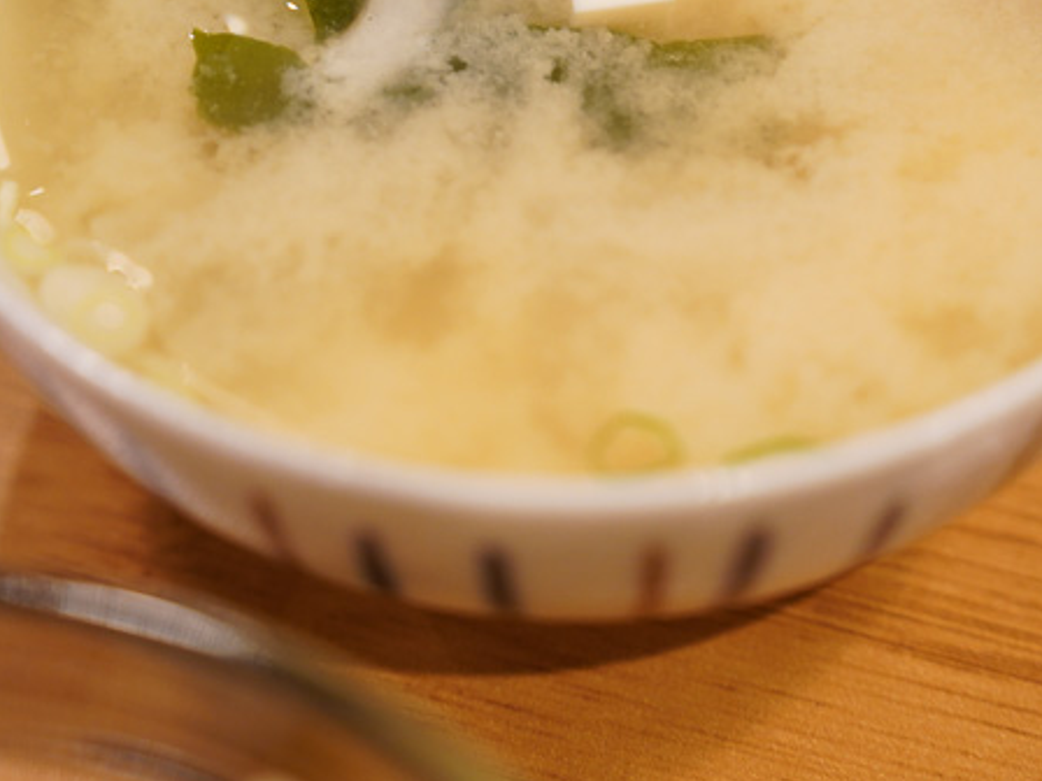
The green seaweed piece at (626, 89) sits 0.249 meters from the camera.
